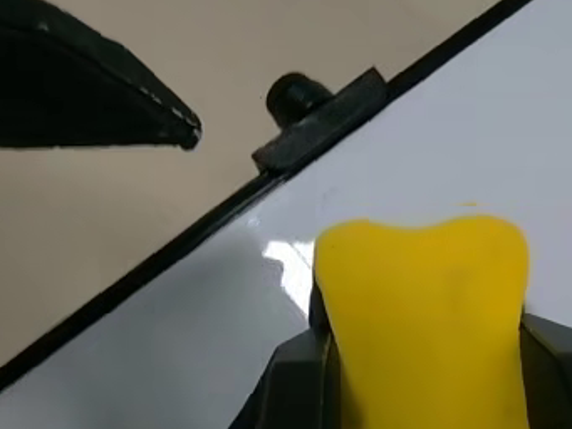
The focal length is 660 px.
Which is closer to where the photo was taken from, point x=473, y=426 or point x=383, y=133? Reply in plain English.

Point x=473, y=426 is nearer the lens.

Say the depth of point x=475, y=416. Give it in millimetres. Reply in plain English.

86 millimeters or so.

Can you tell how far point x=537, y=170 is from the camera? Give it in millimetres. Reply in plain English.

Looks like 132 millimeters.

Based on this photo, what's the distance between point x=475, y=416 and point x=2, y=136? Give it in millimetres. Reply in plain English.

89 millimeters

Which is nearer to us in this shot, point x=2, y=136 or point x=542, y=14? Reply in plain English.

Point x=2, y=136 is in front.

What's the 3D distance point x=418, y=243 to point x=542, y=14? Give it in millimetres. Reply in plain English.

roughly 80 millimeters

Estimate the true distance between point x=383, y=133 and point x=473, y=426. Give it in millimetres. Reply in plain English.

I get 75 millimeters.

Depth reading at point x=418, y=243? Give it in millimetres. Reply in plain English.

I'd estimate 100 millimeters.

